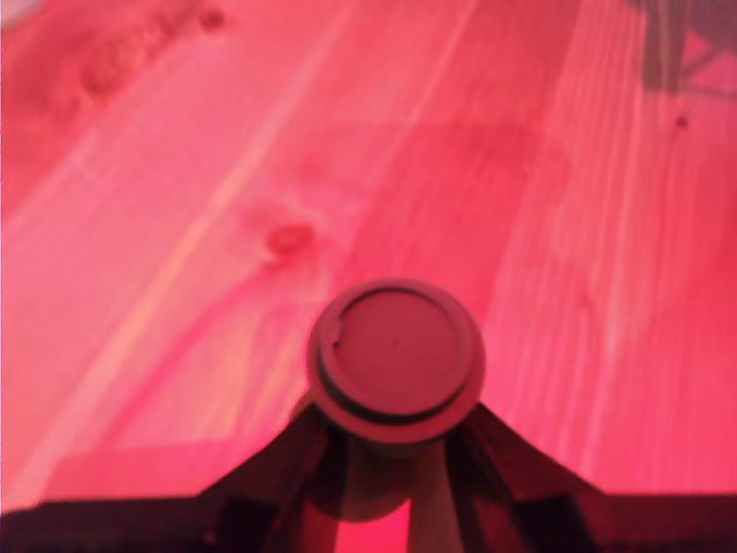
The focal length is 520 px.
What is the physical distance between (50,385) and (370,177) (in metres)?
0.110

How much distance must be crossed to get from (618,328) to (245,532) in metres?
0.136

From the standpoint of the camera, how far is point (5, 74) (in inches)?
6.85

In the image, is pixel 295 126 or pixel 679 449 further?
pixel 295 126

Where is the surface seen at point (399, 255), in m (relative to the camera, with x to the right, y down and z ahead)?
(0.008, -0.008, 0.162)

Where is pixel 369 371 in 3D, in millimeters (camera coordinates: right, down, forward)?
(0, 16, 90)

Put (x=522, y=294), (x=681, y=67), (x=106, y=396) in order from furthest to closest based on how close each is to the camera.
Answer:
(x=681, y=67)
(x=522, y=294)
(x=106, y=396)

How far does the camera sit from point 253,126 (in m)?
0.178

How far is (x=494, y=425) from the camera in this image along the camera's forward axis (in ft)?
0.325

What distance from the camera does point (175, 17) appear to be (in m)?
0.198

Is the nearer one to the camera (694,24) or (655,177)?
(655,177)

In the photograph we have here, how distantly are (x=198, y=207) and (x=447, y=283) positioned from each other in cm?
8.0

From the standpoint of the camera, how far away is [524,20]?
0.743 ft

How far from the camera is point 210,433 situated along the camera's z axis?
0.130 m

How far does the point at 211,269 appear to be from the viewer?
0.151m

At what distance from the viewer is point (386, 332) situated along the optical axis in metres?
0.094

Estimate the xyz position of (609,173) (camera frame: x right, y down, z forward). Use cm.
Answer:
(8.7, -3.9, 19.1)

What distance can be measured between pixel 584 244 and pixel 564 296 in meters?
0.023

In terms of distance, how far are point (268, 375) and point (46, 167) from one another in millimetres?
96

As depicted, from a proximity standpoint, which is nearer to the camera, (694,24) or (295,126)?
(295,126)

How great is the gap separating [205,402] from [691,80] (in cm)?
23.2

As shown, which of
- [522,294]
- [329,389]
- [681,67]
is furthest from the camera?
[681,67]

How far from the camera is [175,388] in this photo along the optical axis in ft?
0.438
